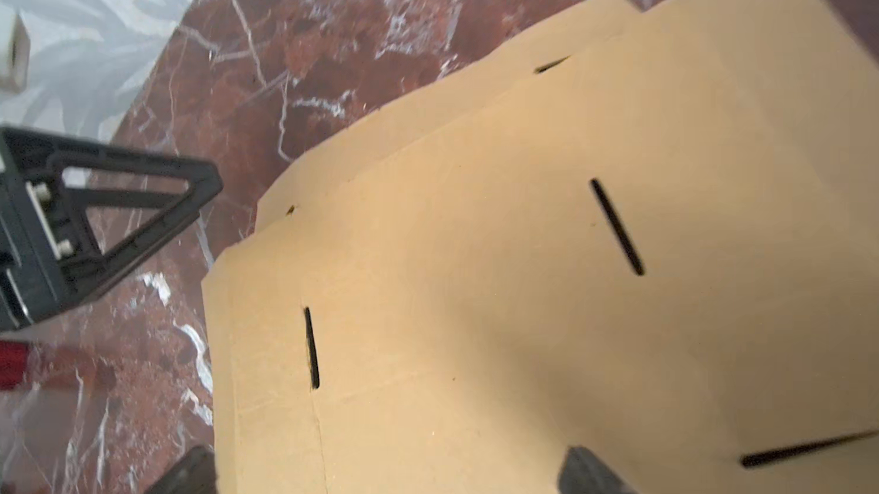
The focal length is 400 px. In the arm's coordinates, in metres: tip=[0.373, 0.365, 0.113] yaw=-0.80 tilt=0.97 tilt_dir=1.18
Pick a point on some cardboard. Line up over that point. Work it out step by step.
Cardboard: at (591, 20)
Where the gripper would land: (486, 442)
Offset right in the image ≈ 0.074 m
Offset up in the image ≈ 0.184 m
Image right, in the arm's axes = (cos(yaw), sin(yaw)) = (cos(-0.80), sin(-0.80)) = (0.697, -0.717)
Image up, in the arm's axes = (-sin(yaw), cos(yaw)) = (0.717, 0.697)
Move = offset right * image right + offset up * image up = 0.074 * (0.697, -0.717) + 0.184 * (0.717, 0.697) = (0.184, 0.075) m
New position = tip + move = (0.373, 0.365) + (0.184, 0.075) = (0.557, 0.440) m
Distance to move = sqrt(0.184^2 + 0.075^2) = 0.199 m
Lined up before the move (within 0.02 m)? 0.199 >= 0.02, so no
